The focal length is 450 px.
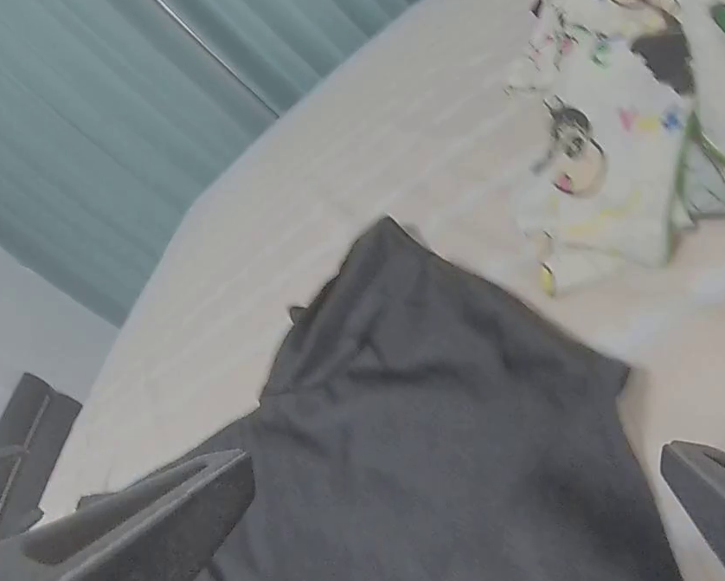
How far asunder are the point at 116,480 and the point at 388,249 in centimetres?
45.1

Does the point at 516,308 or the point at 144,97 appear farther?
the point at 144,97

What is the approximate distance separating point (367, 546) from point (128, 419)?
51.8cm

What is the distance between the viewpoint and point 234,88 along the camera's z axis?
149.8 centimetres

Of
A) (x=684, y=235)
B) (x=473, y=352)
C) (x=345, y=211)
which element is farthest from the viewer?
(x=345, y=211)

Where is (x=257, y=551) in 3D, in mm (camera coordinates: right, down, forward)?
(-65, 153, 250)

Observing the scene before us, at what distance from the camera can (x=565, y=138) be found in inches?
7.46

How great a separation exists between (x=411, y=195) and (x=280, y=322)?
161mm

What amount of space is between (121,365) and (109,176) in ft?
4.300

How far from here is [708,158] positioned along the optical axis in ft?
0.450

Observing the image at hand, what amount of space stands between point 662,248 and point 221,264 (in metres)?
0.627

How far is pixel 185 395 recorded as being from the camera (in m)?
0.481

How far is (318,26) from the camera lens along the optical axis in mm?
1330

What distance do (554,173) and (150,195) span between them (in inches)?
77.89

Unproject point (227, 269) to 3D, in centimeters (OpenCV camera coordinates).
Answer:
(-19.0, -2.7, 63.2)

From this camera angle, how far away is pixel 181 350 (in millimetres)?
583

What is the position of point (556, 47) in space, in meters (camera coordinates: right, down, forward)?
(0.139, -0.177, 0.277)

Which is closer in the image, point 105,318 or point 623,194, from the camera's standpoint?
point 623,194

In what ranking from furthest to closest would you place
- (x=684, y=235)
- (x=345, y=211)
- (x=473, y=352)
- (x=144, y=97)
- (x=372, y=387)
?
(x=144, y=97) → (x=345, y=211) → (x=372, y=387) → (x=473, y=352) → (x=684, y=235)

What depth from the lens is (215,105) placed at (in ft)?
5.077

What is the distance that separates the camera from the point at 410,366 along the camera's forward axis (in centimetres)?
23.8

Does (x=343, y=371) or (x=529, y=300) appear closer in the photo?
(x=529, y=300)

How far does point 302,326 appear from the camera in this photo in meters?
0.329
